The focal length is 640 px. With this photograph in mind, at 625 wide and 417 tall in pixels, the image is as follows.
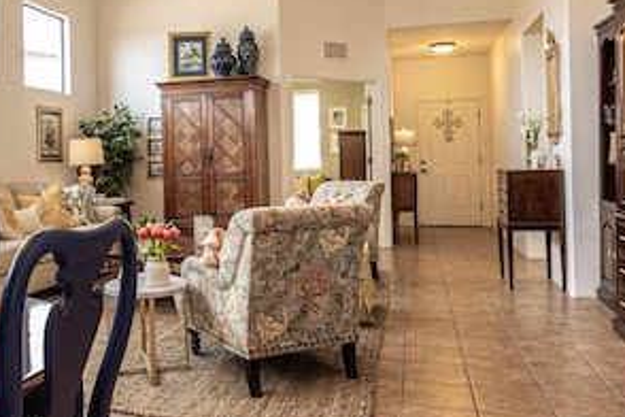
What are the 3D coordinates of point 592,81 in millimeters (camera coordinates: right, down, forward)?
(2027, -964, 5338)

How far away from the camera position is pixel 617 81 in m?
4.55

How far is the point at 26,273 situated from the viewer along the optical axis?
80 cm

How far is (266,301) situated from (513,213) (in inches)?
126

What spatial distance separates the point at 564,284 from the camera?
5.67 m

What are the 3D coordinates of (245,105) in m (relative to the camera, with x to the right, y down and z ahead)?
(-0.76, -1.12, 6.93)

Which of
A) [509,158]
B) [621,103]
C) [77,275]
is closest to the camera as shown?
[77,275]

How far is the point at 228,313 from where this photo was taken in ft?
10.0

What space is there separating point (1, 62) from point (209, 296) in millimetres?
3838

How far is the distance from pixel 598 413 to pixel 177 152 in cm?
500

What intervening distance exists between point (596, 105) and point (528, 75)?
2180 mm

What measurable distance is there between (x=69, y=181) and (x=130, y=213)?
0.87m

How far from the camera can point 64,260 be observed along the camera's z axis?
899mm

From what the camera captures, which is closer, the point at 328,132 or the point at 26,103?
the point at 26,103

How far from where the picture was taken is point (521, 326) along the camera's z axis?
4.56 meters

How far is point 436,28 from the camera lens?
327 inches

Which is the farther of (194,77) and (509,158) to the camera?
(509,158)

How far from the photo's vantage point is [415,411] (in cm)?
302

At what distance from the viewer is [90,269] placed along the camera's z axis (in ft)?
3.19

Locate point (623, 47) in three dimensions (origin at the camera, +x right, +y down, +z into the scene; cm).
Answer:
(183, -99, 436)

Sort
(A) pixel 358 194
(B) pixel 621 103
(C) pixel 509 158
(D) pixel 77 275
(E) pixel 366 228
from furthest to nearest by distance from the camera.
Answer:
1. (C) pixel 509 158
2. (A) pixel 358 194
3. (B) pixel 621 103
4. (E) pixel 366 228
5. (D) pixel 77 275

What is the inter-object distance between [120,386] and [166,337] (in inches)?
34.8

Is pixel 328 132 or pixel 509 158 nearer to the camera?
pixel 509 158
